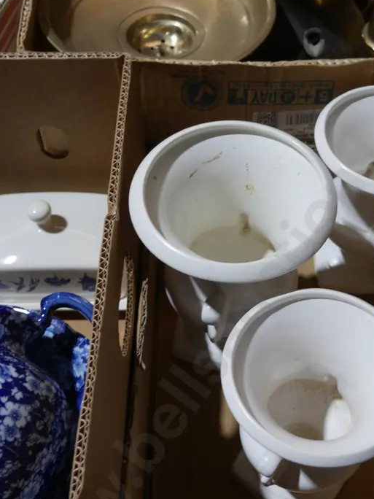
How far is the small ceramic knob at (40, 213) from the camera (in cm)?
57.8
